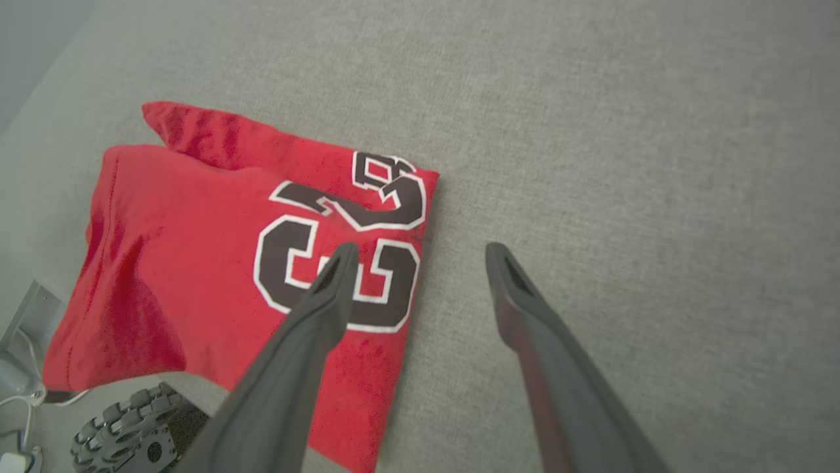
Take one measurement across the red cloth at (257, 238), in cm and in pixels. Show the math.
True span: about 15.5 cm
Edge pixels: (218, 384), (287, 133)
Apparent span = sqrt((287 - 218)^2 + (384 - 133)^2) = 260 px
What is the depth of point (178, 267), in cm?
17.4
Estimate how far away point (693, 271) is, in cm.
14.2
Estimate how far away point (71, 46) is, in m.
0.398
